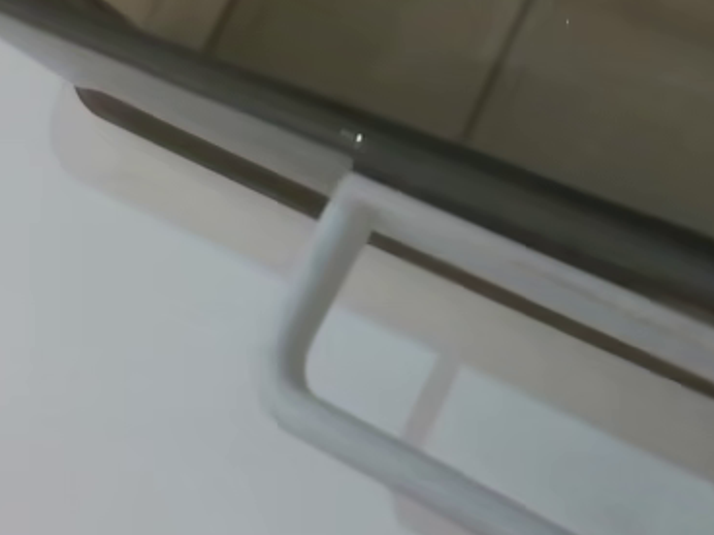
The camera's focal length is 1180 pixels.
By my estimate, the spot at (117, 365) is 246mm from the camera.
Of the two, the spot at (63, 125) and the spot at (321, 481), the one nearest the camera is the spot at (321, 481).
The spot at (662, 95) sits 219mm from the camera.
Along the camera's viewing axis, the spot at (389, 4) is 243mm out.
